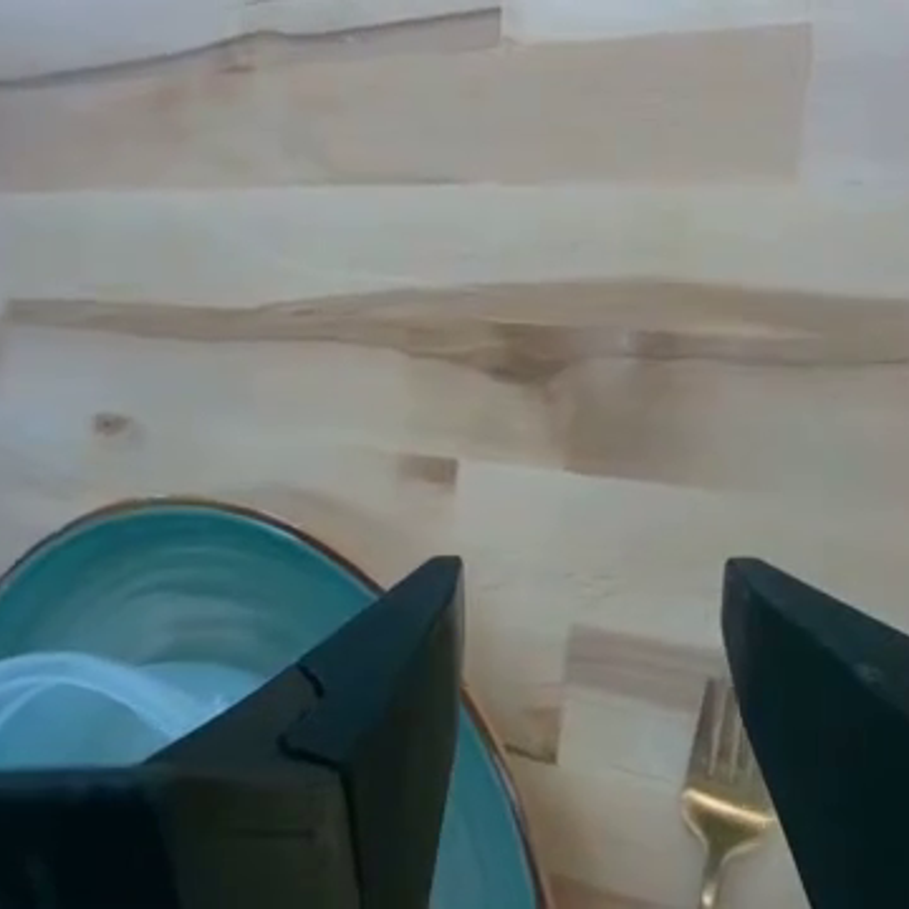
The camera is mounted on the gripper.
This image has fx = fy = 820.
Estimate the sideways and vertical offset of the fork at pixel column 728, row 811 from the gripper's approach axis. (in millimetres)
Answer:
right: 43, then down: 116
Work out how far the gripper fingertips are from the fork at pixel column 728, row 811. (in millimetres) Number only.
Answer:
148
